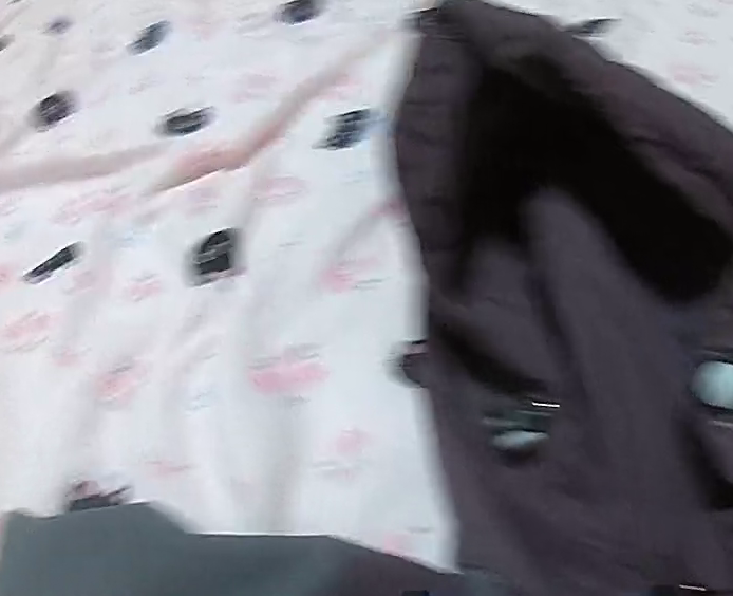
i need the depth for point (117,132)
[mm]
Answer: It's 397 millimeters away.
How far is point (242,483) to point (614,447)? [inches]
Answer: 5.0 inches or so.
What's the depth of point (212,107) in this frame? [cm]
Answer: Roughly 39.3 centimeters.
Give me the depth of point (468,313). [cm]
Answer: Estimated at 21.1 centimeters.
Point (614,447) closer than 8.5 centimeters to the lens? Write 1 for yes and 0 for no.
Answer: 0
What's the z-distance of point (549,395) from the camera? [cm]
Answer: The camera is 19.3 centimeters from point (549,395).
